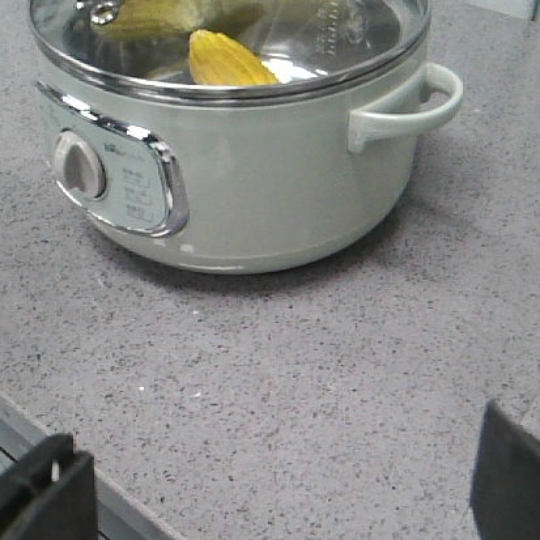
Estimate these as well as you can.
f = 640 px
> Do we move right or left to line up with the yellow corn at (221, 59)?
left
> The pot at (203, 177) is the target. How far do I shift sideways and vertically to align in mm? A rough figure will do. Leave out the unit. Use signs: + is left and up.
[39, 12]
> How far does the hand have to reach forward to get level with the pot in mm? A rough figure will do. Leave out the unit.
243
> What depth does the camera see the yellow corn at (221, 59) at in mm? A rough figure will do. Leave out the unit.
433
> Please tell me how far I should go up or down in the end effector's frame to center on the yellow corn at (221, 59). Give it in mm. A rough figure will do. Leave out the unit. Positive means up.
69
